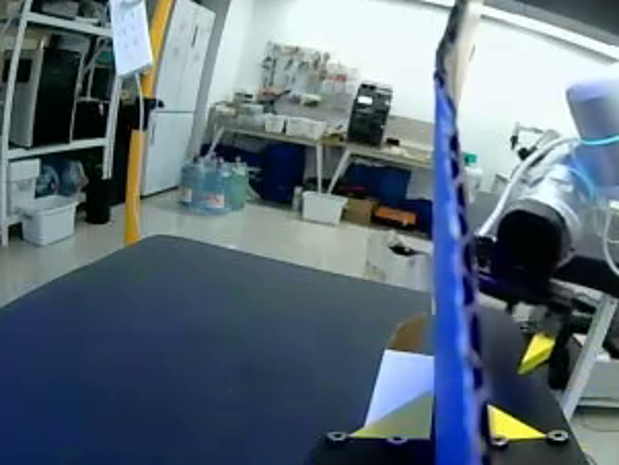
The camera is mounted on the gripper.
[request] Say the depth of point (107, 116).
[reply] about 328 centimeters
[request] depth of point (574, 278)
[reply] about 118 centimeters
[request] Depth to point (391, 171), please.
[reply] about 443 centimeters
[request] Is point (241, 412) nearer than 20 centimeters to the camera or not?
[reply] no
